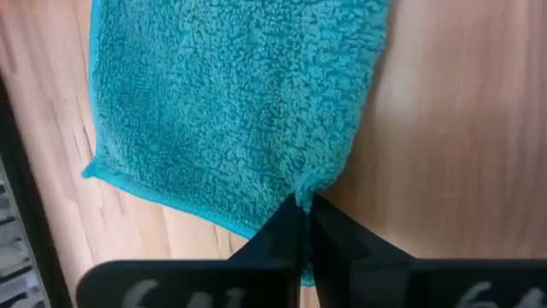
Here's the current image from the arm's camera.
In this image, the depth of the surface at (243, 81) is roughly 10.9 centimetres.
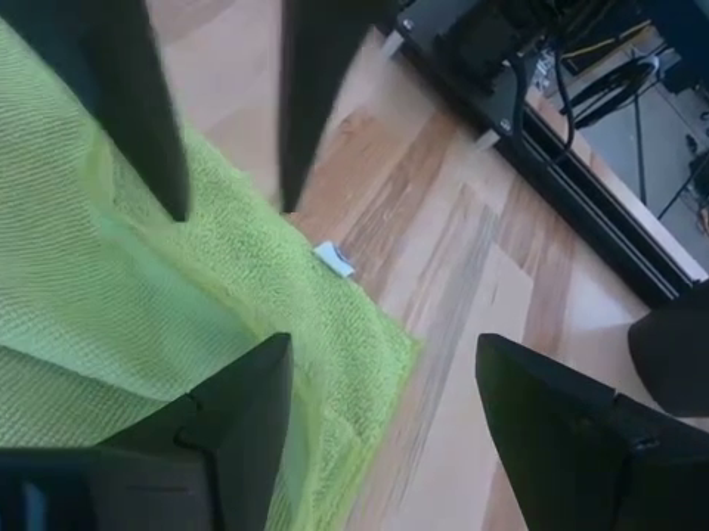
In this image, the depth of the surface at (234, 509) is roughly 6.6 centimetres.
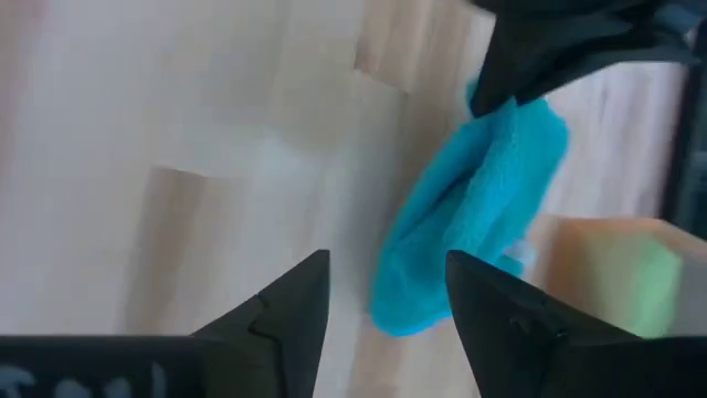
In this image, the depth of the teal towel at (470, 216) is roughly 15.6 centimetres.
